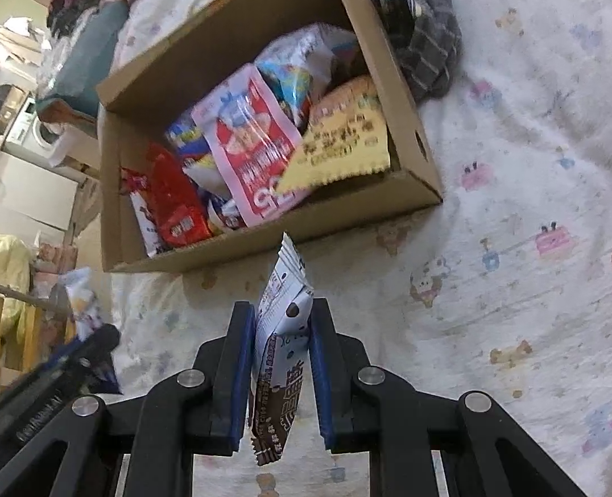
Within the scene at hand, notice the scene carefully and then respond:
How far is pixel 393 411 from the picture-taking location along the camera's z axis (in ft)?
0.226

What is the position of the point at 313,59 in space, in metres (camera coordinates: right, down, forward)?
(0.007, -0.124, 0.209)

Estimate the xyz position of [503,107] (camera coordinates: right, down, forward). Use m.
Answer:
(0.142, -0.096, 0.205)

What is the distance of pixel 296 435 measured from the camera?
0.223 metres

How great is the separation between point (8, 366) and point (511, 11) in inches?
93.26

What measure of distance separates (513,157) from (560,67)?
8.1 cm

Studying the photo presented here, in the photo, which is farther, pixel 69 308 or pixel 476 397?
pixel 69 308

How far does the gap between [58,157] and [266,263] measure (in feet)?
3.132

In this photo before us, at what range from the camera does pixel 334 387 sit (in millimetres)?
78

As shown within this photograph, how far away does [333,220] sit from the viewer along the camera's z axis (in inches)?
8.34

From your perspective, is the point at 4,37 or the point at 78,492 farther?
the point at 4,37

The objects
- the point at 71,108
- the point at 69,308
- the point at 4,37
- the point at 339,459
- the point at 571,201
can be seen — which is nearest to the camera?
the point at 571,201

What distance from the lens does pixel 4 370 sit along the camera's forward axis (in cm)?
120.9

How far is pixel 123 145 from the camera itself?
329mm

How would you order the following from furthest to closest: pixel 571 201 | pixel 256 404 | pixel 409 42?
pixel 409 42 > pixel 571 201 > pixel 256 404

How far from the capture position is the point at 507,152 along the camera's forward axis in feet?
0.656

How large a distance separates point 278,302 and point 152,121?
1.120 feet

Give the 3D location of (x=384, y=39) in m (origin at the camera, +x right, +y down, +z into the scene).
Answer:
(0.060, -0.150, 0.218)

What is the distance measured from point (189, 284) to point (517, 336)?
29.0 cm

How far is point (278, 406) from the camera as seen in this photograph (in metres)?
0.107

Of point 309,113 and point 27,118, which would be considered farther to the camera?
point 27,118

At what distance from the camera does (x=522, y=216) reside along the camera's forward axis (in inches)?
7.05

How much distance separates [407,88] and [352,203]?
11.9cm
